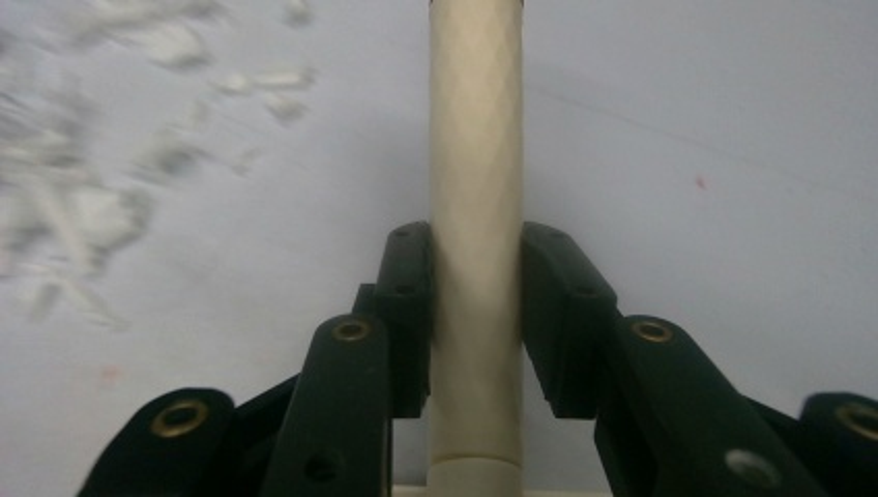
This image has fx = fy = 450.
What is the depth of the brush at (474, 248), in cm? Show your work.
True size ≈ 1.8 cm
Opposite edges: (436, 248), (519, 248)
Size in pixels = 519 − 436 = 83 px
Distance from the camera = focal length × true size ÷ size in pixels = 450 × 1.8 ÷ 83 = 9.8 cm
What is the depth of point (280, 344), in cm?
13.6
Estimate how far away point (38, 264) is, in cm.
15.0
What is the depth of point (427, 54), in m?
0.188
